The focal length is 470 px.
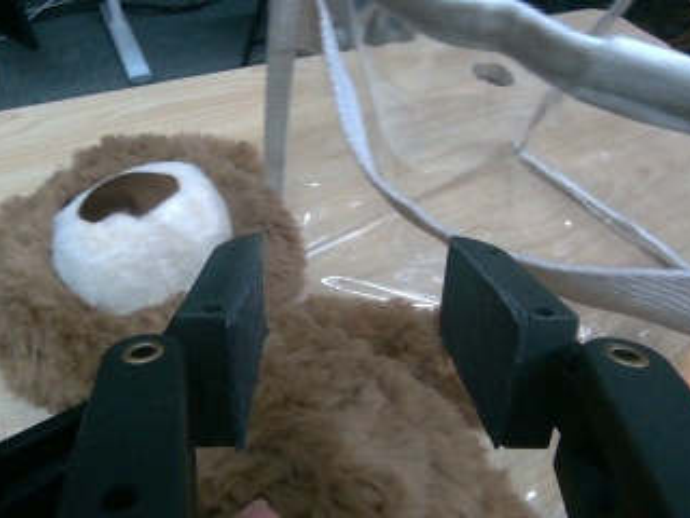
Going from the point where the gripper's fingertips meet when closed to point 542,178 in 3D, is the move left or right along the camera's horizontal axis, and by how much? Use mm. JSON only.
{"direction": "right", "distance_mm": 155}

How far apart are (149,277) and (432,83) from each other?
1.231 ft

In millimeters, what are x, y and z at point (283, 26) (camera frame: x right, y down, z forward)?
(-22, -83, 167)

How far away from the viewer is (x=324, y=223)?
1.066 feet

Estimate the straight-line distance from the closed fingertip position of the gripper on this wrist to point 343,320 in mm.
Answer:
84

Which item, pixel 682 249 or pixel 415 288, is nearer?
pixel 415 288

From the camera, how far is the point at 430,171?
1.220 ft

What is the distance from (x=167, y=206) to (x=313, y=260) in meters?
0.154

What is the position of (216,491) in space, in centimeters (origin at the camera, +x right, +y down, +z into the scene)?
(-3.5, 6.3, 12.4)

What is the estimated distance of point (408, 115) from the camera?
415 mm

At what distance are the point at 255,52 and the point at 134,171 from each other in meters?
1.526

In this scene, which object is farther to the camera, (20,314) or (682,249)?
(682,249)

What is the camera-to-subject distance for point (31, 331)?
155mm

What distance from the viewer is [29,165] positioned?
323 millimetres

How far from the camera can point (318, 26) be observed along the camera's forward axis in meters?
0.166

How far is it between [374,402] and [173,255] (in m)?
0.082

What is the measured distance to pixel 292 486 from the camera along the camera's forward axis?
12.3cm

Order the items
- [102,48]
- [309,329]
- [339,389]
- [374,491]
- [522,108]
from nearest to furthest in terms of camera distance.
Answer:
[374,491] < [339,389] < [309,329] < [522,108] < [102,48]

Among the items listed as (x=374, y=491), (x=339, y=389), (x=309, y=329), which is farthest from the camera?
(x=309, y=329)

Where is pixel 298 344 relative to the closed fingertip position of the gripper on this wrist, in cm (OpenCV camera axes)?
(-1.8, 2.1, 4.5)

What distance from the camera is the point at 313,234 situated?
317mm

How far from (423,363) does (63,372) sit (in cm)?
12.7

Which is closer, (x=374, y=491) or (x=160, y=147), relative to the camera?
(x=374, y=491)

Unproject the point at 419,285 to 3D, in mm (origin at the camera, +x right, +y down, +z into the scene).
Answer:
(47, 17, 303)

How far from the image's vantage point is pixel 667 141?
0.441 m

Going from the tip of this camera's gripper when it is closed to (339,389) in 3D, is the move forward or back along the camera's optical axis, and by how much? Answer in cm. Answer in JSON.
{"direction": "forward", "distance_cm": 3.1}

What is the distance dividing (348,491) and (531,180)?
0.323m
